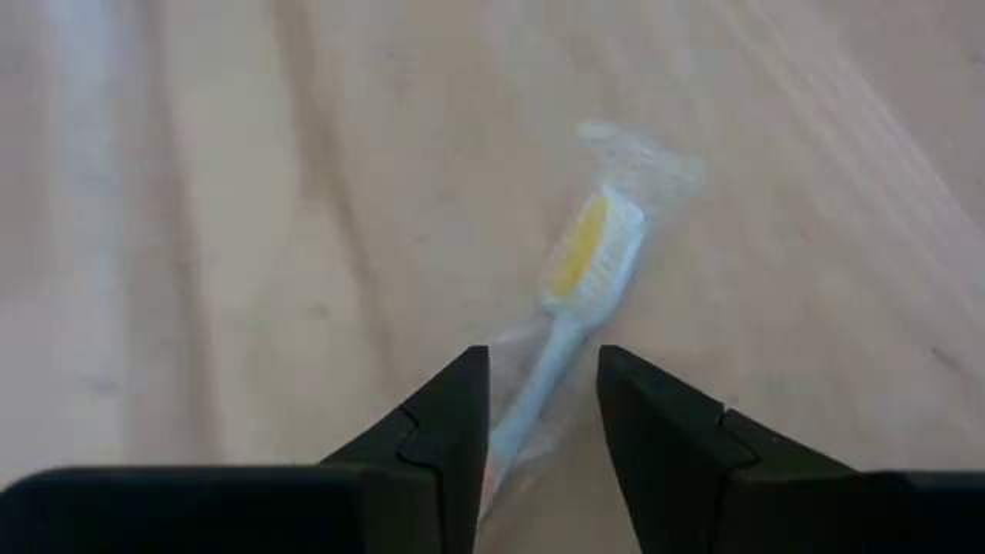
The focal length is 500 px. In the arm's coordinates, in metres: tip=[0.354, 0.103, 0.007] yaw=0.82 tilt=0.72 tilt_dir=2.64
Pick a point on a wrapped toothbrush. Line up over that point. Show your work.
Wrapped toothbrush: pixel (577, 293)
Where the gripper would land: (549, 371)
Offset right in the picture ~ 0.008 m
Offset up in the picture ~ 0.019 m
Picture right, in the arm's axes = (cos(yaw), sin(yaw)) = (cos(0.82), sin(0.82)) = (0.682, 0.731)
Picture up, in the arm's axes = (-sin(yaw), cos(yaw)) = (-0.731, 0.682)
Move = offset right * picture right + offset up * picture up = 0.008 * (0.682, 0.731) + 0.019 * (-0.731, 0.682) = (-0.008, 0.019) m
Target = tip + move = (0.354, 0.103) + (-0.008, 0.019) = (0.346, 0.122) m
Distance to move = sqrt((-0.008)**2 + 0.019**2) = 0.021 m
Lined up before moving (within 0.02 m)? 0.021 >= 0.02, so no
